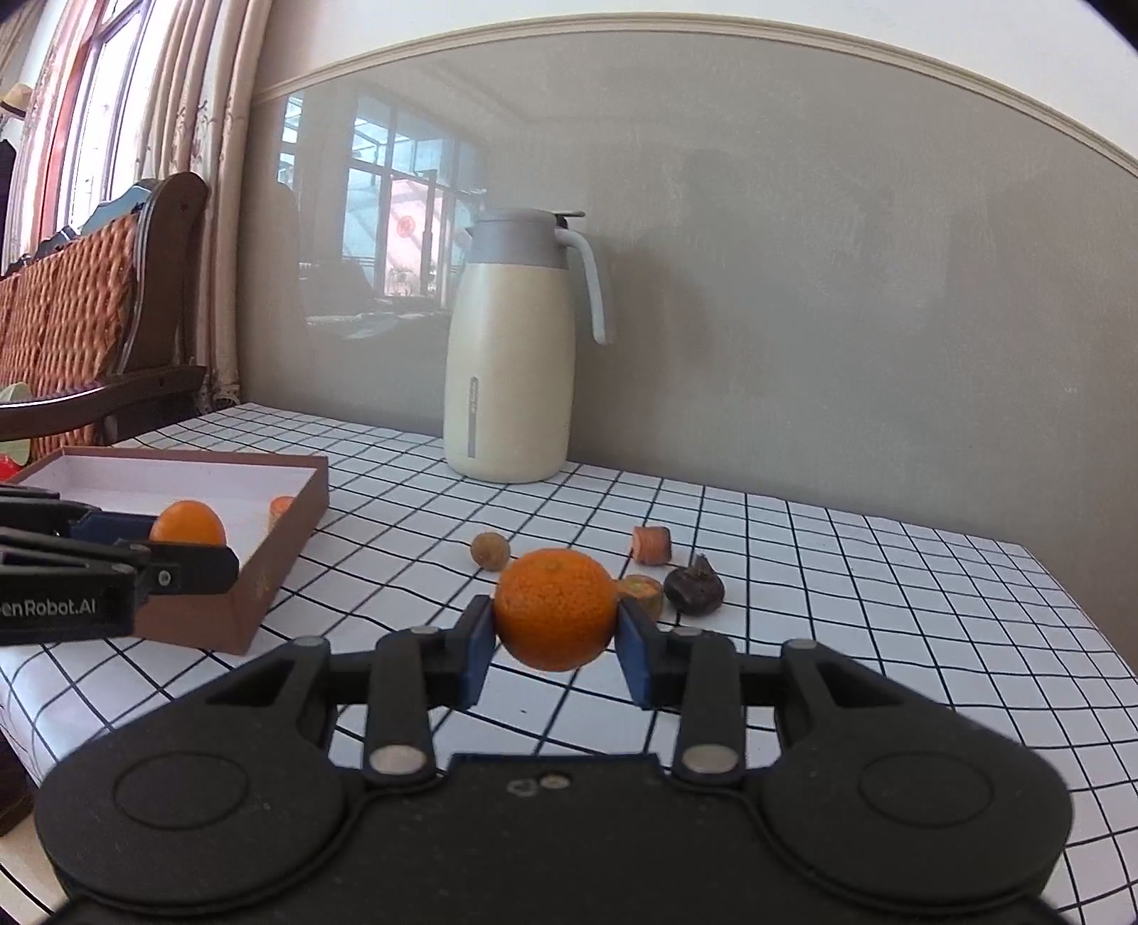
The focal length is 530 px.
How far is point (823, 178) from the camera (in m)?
0.458
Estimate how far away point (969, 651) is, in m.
0.287
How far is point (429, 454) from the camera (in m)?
0.601
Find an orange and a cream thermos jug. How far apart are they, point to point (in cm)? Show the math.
Orange: pixel (555, 602), depth ≈ 12.9 cm
Cream thermos jug: pixel (511, 351), depth ≈ 48.9 cm
Difference in the image plane ≈ 15.9 cm
Depth difference = 48.9 − 12.9 = 36.0 cm
Distance = √(difference in the image plane² + depth difference²) = √(15.9² + 36.0²) = 39.4 cm
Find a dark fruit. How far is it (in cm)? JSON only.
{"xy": [693, 589], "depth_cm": 33.1}
